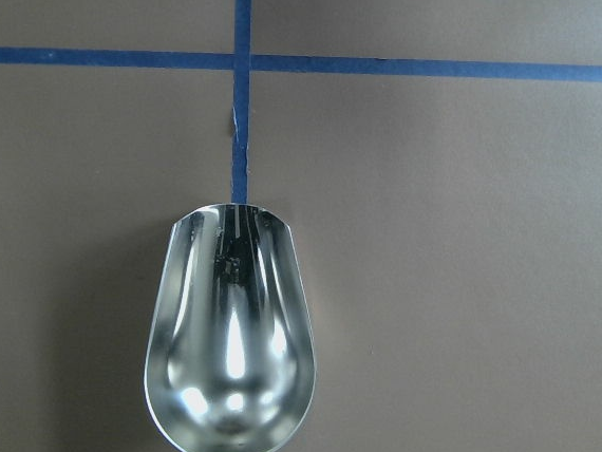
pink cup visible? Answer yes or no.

No

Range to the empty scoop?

11.5 inches

